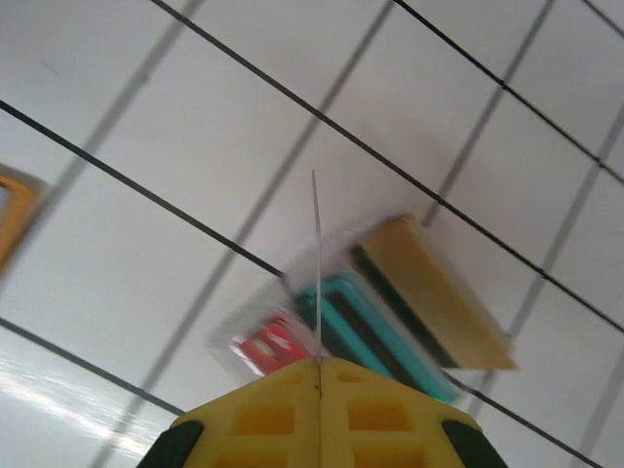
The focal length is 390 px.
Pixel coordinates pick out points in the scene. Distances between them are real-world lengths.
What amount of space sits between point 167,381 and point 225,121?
15.9 cm

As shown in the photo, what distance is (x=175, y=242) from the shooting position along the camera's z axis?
0.746 ft

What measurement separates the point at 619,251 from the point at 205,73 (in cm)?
33.2

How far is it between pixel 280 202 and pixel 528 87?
206mm

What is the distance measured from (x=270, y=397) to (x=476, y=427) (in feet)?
0.117

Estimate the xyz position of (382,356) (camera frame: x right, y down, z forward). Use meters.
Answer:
(0.036, 0.060, 0.197)

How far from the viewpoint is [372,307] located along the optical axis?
19.0 centimetres

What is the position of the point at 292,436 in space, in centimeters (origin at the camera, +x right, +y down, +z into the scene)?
(-0.3, 3.1, 5.9)

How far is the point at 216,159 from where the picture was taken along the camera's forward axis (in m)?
0.233

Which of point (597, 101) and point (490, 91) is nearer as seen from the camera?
point (490, 91)

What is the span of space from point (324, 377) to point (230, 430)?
2.3 centimetres

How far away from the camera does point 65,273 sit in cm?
21.4

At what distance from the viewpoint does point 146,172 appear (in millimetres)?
225

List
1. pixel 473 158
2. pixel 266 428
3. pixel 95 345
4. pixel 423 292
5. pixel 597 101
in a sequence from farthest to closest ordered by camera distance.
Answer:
1. pixel 597 101
2. pixel 473 158
3. pixel 95 345
4. pixel 423 292
5. pixel 266 428

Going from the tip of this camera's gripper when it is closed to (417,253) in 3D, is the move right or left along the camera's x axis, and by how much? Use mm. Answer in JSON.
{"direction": "right", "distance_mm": 49}

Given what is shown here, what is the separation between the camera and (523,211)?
280 millimetres

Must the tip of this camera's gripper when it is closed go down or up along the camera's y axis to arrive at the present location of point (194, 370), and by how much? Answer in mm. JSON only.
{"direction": "down", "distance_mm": 44}

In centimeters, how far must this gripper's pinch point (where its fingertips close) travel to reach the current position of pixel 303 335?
9.6

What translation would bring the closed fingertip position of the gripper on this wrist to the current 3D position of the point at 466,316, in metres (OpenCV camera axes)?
(0.072, 0.003, 0.090)

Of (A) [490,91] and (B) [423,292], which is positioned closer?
(B) [423,292]

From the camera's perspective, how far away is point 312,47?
24.8 centimetres

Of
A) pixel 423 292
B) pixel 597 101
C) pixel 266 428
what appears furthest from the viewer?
pixel 597 101

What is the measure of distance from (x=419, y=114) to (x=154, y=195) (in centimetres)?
18.1

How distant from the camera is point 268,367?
214 millimetres

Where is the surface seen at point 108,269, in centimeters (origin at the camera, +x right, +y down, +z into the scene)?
(-11.6, 1.8, 21.9)

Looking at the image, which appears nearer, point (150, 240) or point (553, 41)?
point (150, 240)

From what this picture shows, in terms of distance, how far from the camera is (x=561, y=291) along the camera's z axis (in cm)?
28.6
